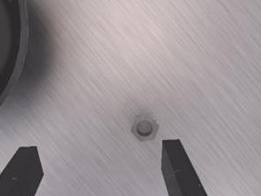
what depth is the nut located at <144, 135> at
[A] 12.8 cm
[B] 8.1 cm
A
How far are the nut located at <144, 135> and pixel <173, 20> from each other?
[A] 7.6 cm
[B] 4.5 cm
A
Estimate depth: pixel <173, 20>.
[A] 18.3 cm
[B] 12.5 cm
B
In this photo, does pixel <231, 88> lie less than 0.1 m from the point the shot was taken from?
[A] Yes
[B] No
B
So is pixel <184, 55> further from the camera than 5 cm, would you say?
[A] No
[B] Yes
B
